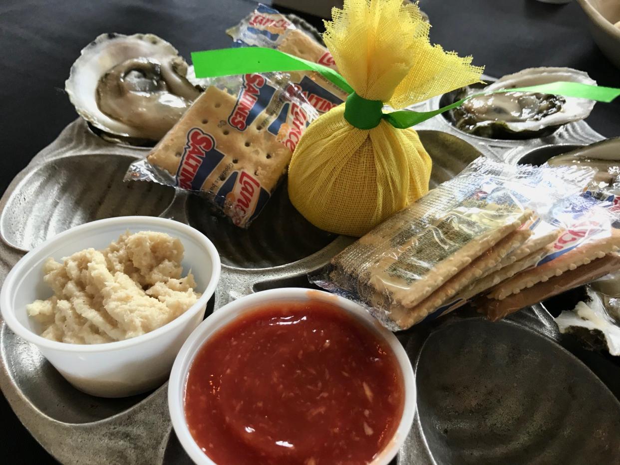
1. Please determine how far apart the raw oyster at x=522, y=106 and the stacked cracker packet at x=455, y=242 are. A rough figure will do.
I'd say 6 inches.
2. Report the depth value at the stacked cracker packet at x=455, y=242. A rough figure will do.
Roughly 7 inches.
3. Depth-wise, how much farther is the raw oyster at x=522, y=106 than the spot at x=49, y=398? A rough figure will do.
5 inches behind.
